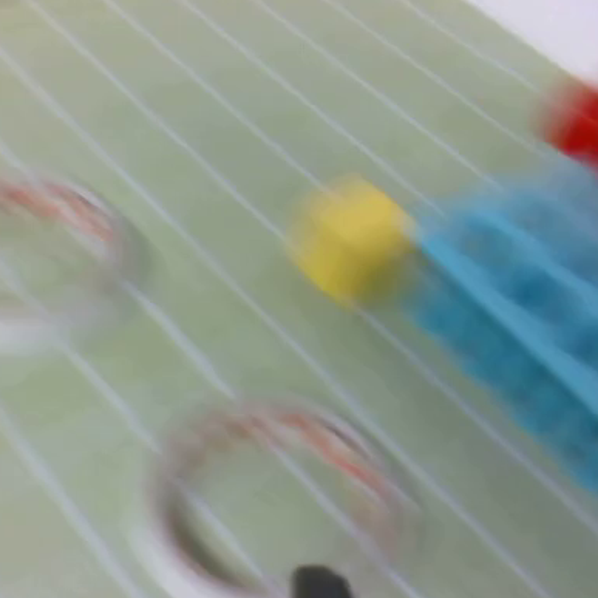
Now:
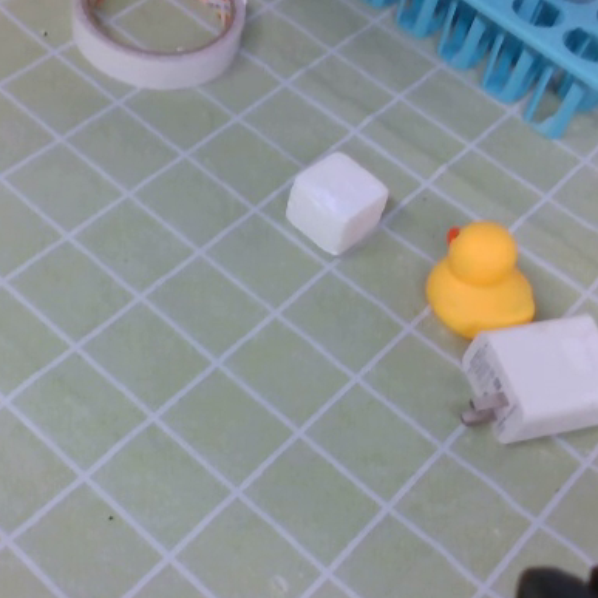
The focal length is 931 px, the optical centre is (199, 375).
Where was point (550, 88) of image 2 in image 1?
out of view
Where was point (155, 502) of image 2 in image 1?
out of view
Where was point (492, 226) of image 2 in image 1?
out of view
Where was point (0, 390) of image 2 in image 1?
out of view
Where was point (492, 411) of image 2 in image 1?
out of view
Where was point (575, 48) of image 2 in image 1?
out of view
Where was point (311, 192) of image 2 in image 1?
out of view
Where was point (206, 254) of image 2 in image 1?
out of view
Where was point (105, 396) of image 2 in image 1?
out of view
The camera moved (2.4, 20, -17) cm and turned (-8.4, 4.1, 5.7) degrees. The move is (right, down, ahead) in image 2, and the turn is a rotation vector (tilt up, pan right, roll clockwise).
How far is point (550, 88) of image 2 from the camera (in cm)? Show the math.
Same point in image 1: out of view, so can't triangulate
Estimated depth ≈ 53.7 cm
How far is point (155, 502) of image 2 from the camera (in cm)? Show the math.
Same point in image 1: out of view, so can't triangulate
Estimated depth ≈ 38.5 cm
